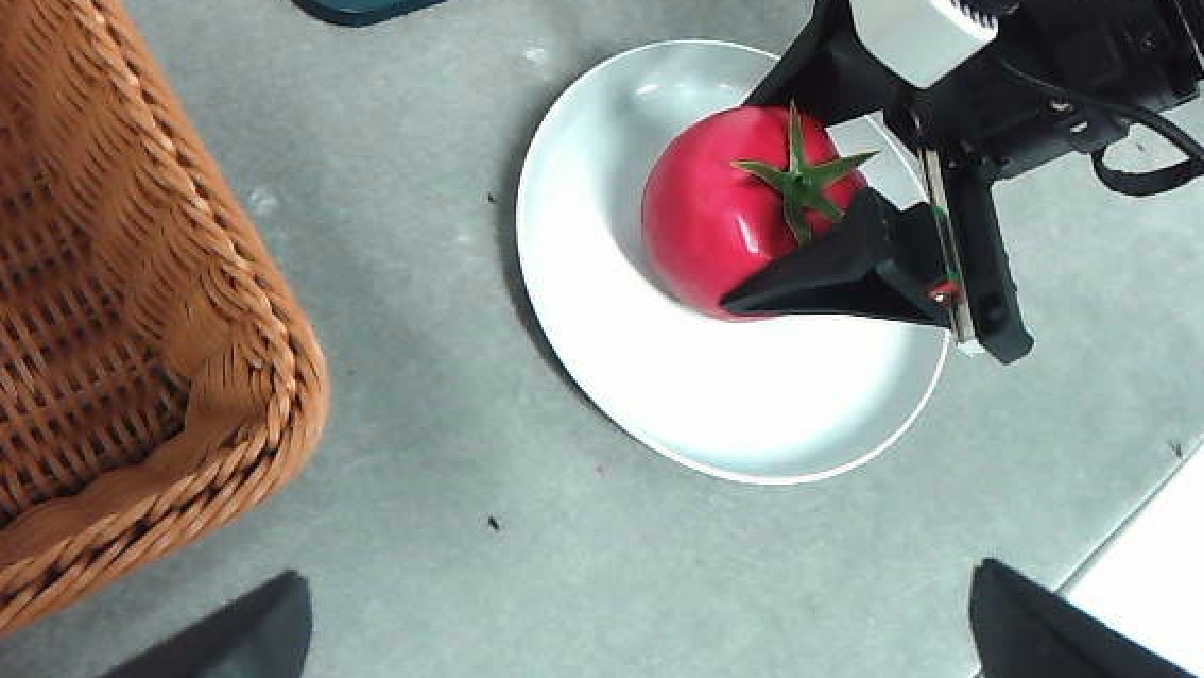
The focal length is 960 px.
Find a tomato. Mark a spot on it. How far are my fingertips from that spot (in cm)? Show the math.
Where the fingertips would meet: pixel (652, 592), depth ~ 12.3 cm
Tomato: pixel (748, 183), depth ~ 32.6 cm
Ahead = object depth - fingertip depth = 32.6 - 12.3 = 20.3 cm
Right of the fingertips ~ 3.4 cm
Down from the fingertips ~ -9.0 cm
Distance = sqrt(ahead**2 + right**2 + down**2) = sqrt(20.3**2 + 3.4**2 + (-9.0)**2) = 22.5 cm
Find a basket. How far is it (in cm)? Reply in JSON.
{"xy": [141, 370], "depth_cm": 29.8}
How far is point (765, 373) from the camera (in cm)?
38.1
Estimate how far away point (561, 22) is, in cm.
40.2
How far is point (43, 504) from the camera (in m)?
0.278
